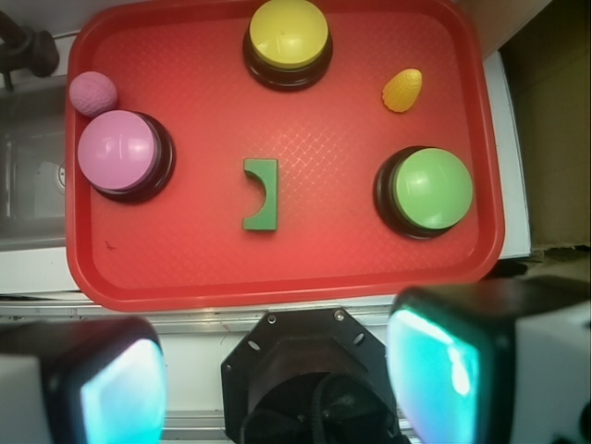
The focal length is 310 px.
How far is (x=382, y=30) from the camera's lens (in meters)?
0.309

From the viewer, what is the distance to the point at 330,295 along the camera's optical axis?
281 mm

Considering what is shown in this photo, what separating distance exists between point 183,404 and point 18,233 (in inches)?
9.72

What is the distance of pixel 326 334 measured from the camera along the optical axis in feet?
0.892

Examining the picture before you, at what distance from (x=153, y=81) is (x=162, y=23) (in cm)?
6.5

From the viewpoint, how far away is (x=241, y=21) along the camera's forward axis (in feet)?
0.999

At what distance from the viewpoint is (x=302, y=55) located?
271 mm

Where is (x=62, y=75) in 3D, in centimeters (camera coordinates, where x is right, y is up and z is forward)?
(-23.4, 16.1, 30.4)

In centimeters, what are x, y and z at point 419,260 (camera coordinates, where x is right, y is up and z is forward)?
(13.5, -3.3, 29.5)

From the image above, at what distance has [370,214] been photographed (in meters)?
0.297

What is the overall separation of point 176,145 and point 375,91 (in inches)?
8.14

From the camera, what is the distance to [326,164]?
0.982ft

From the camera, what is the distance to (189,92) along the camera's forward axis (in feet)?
0.987

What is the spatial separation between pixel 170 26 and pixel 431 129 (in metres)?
0.289

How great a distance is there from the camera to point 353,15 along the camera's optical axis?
1.014 feet

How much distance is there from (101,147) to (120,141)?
0.018m

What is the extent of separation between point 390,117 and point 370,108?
23 millimetres

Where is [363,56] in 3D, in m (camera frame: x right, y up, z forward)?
(0.084, 0.175, 0.306)
